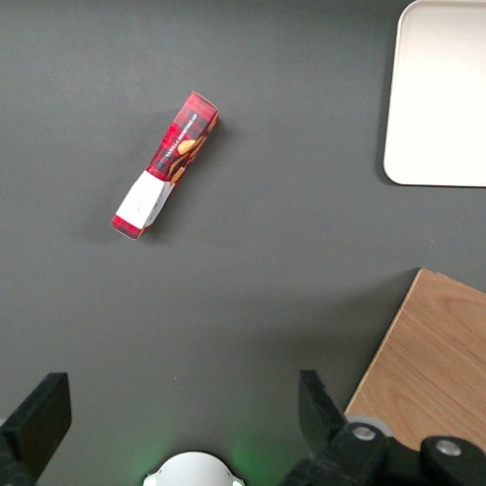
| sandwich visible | N |
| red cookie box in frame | Y |
